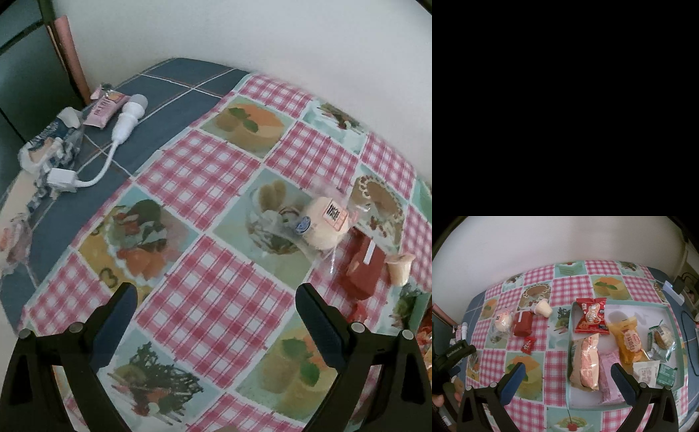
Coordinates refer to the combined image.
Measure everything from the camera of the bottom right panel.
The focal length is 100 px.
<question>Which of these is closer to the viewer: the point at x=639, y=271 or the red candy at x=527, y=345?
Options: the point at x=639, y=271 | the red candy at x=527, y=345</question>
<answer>the red candy at x=527, y=345</answer>
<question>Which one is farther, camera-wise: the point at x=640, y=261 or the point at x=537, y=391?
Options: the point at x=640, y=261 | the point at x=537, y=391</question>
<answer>the point at x=640, y=261</answer>
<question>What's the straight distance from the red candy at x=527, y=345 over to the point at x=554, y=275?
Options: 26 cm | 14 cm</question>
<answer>26 cm</answer>
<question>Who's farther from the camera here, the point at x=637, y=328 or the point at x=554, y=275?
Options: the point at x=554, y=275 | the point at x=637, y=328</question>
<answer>the point at x=554, y=275</answer>
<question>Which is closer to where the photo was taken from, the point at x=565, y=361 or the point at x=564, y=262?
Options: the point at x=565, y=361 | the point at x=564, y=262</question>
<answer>the point at x=565, y=361</answer>
